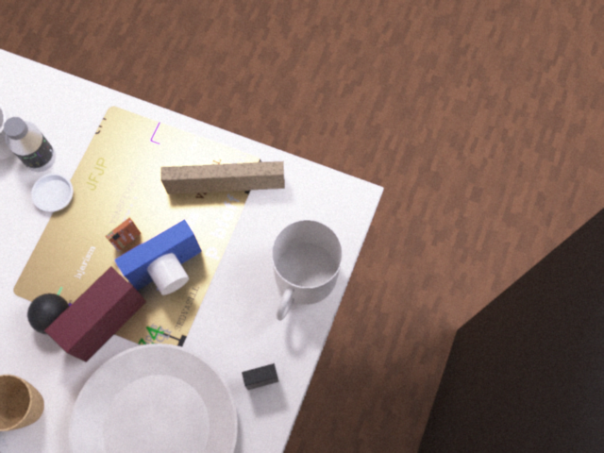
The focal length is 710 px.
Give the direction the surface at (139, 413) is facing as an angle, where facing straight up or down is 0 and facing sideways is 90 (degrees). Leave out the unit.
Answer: 0
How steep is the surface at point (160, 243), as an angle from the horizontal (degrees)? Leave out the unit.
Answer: 0
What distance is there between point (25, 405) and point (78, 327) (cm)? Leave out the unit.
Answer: 15.5
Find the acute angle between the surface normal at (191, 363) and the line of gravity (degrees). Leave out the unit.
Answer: 31
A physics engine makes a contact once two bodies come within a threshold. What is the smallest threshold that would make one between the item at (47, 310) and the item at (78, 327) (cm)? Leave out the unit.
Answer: 0.8
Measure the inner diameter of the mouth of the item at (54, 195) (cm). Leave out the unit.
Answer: 5.5
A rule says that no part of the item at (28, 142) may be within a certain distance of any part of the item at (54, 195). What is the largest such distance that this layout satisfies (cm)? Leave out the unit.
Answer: 1.5
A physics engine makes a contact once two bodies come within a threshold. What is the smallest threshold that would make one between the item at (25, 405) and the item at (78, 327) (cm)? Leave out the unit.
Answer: 6.1
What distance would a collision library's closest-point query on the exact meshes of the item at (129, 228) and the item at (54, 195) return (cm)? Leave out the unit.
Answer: 9.6
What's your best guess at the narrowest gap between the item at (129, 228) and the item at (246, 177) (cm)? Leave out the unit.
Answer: 6.8
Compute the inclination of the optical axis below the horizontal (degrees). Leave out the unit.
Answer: 72
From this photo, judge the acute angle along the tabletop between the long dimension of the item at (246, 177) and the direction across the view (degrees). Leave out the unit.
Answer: 3
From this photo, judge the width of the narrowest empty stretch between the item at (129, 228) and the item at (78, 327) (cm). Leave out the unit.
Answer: 4.8
